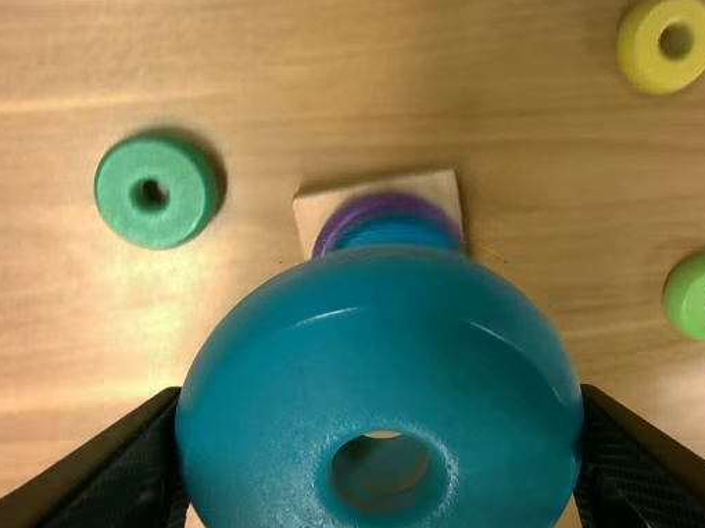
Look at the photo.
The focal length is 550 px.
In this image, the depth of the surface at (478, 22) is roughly 10.5 in.
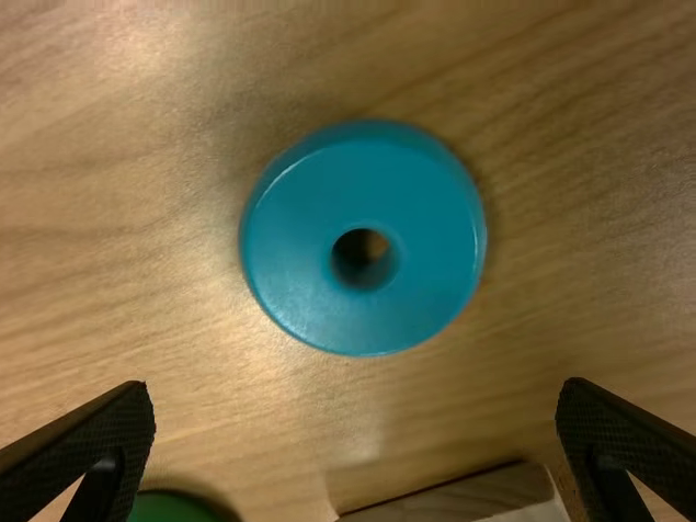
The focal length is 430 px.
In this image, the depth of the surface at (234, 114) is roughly 4.3 in.
